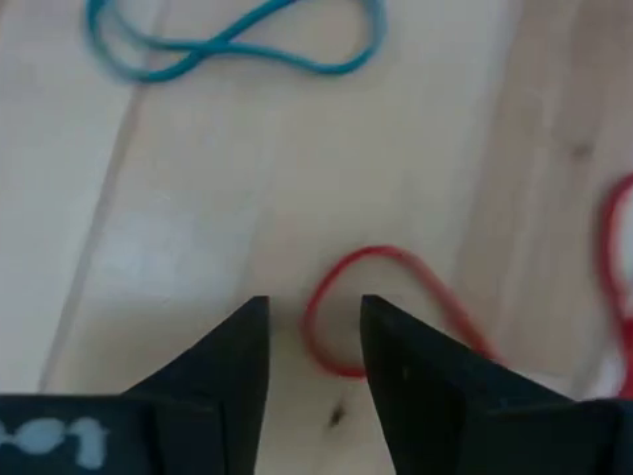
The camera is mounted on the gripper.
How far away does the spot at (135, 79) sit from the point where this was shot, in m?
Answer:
0.106 m
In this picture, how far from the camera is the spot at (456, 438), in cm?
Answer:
6.3 cm
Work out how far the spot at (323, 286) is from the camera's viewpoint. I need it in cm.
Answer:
10.5 cm
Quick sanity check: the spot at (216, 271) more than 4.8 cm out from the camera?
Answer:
yes
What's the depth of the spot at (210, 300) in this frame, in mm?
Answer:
104 mm
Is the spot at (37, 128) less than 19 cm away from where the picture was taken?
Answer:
yes
